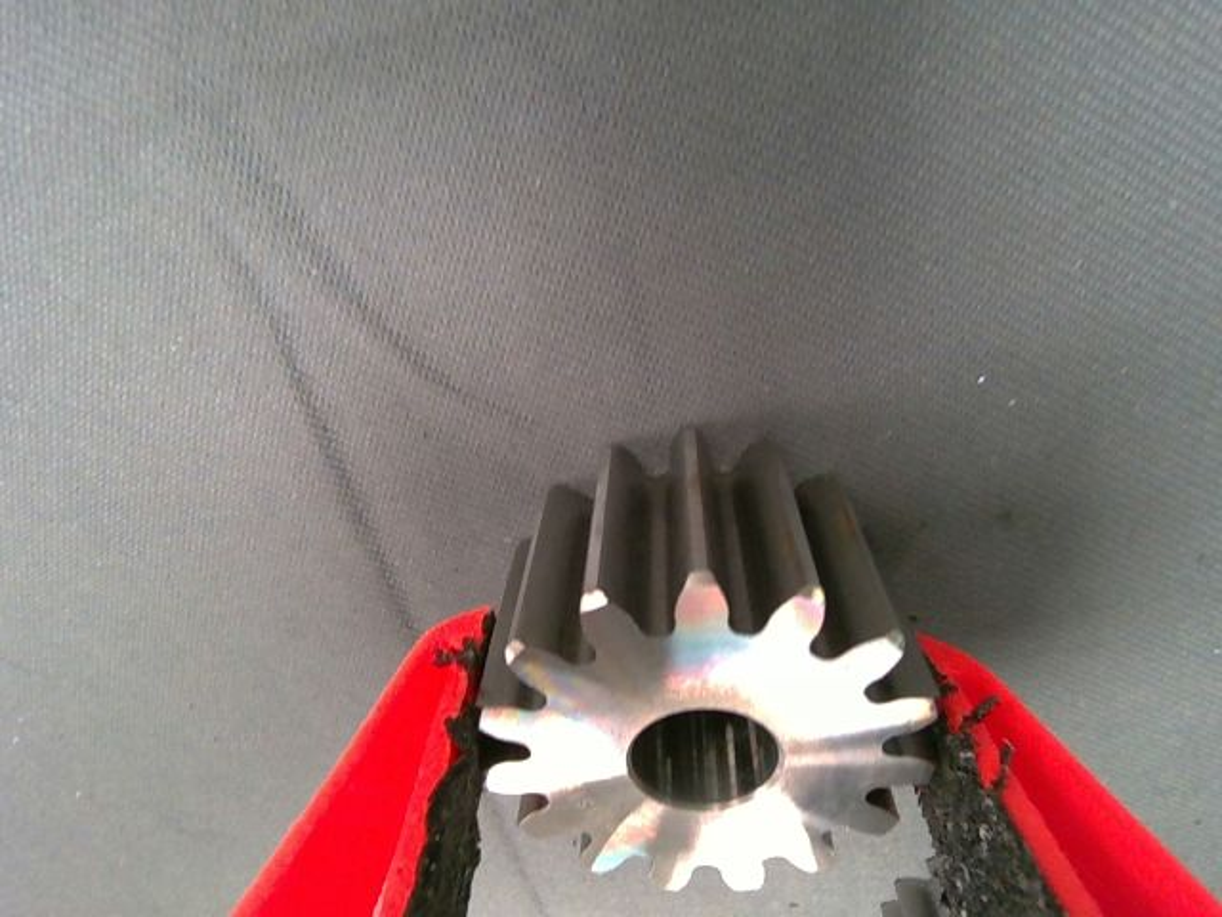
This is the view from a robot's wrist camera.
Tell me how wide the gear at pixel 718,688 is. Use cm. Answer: 4.6 cm
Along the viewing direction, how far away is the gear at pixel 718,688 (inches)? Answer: 2.8 in
